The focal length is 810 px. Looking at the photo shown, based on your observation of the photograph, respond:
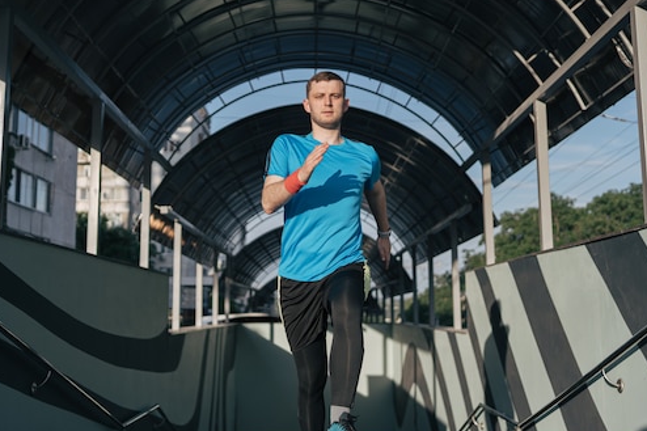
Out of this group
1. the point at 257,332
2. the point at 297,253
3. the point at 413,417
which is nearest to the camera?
the point at 297,253

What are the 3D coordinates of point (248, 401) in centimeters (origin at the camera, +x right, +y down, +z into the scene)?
(-239, 589, 2586)

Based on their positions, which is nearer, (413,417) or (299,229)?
(299,229)

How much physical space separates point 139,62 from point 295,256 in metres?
10.0

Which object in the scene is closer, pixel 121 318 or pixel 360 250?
pixel 360 250

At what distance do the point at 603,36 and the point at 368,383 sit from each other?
2014 cm

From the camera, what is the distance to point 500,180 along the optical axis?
16369 mm

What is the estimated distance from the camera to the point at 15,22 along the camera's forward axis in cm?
769

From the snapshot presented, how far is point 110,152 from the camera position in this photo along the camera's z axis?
1388 centimetres

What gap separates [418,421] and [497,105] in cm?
1017

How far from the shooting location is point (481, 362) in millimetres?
12236

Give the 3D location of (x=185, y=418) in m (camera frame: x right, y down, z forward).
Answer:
(-2.51, 3.68, 14.77)

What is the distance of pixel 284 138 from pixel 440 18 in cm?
1056

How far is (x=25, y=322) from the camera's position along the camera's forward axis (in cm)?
620

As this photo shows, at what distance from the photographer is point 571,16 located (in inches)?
391

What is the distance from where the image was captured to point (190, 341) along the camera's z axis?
15.2 metres

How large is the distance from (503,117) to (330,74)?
10590mm

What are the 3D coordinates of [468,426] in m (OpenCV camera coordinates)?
(2.32, 3.38, 13.23)

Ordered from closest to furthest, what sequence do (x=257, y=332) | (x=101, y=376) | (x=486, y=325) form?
(x=101, y=376) → (x=486, y=325) → (x=257, y=332)

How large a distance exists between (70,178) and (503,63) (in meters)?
39.6

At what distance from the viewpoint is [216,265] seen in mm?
29003

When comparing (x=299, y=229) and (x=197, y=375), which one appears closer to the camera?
(x=299, y=229)

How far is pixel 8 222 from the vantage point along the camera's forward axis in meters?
37.9
